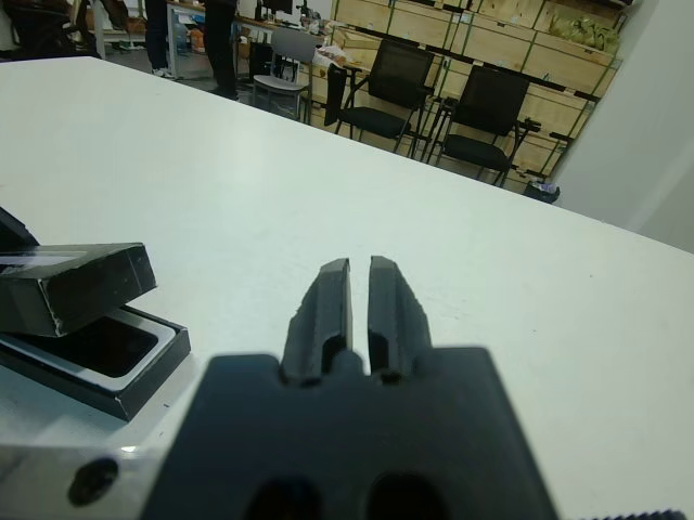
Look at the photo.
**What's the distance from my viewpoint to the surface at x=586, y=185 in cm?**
Approximately 218.2 cm

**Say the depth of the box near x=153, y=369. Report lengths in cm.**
Approximately 16.4 cm

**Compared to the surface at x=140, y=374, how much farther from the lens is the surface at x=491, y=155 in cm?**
Approximately 195.1 cm

